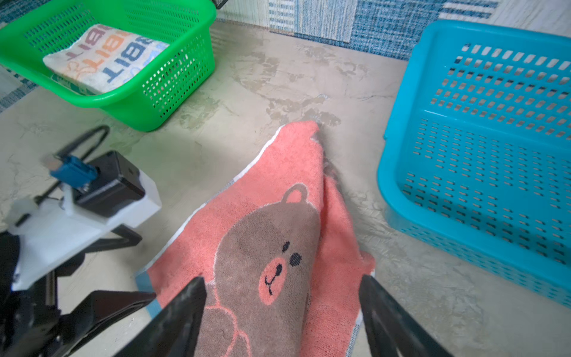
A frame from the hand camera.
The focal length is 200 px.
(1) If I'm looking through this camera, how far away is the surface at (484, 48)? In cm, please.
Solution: 24.1 cm
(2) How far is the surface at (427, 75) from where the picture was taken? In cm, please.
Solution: 27.7 cm
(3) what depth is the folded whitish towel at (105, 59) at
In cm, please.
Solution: 36.8 cm
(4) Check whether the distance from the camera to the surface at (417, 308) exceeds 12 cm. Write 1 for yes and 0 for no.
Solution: 1
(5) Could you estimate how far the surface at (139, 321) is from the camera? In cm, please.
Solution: 21.7 cm
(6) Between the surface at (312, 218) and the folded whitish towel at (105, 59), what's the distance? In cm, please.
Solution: 45.8 cm
